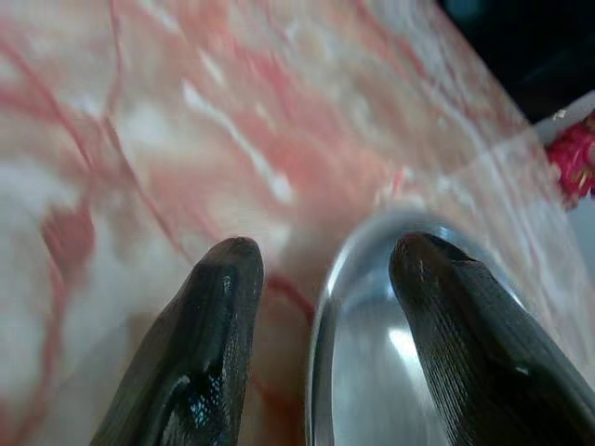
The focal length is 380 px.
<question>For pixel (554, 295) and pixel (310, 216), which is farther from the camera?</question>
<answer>Farther: pixel (554, 295)</answer>
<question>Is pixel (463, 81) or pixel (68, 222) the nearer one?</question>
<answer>pixel (68, 222)</answer>
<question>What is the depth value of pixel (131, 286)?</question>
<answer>Pixel (131, 286) sits about 0.117m away.</answer>
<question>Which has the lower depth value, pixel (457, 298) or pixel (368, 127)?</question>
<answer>I'd say pixel (457, 298).</answer>
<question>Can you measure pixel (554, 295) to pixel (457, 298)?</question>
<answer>About 0.394m.</answer>
